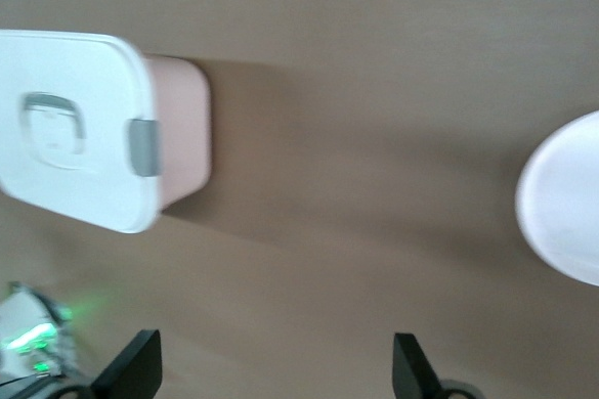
I'd like to know the vertical offset, gripper frame, from my fingers' line to the pink plate at (586,196).

For the arm to point straight at the pink plate at (586,196), its up/down shift in the gripper's own frame is 3.3 cm up.

How far ahead of your fingertips is the pink plate at (586,196), counting only the way the gripper faces?

The forward offset of the pink plate at (586,196) from the gripper's fingertips along the tool axis is 24.0 cm.

How far do the fingertips need to slide left or right to match up with the pink plate at (586,196)?

I need to move sideways to line up with the pink plate at (586,196), and the move is 29.9 cm to the right.

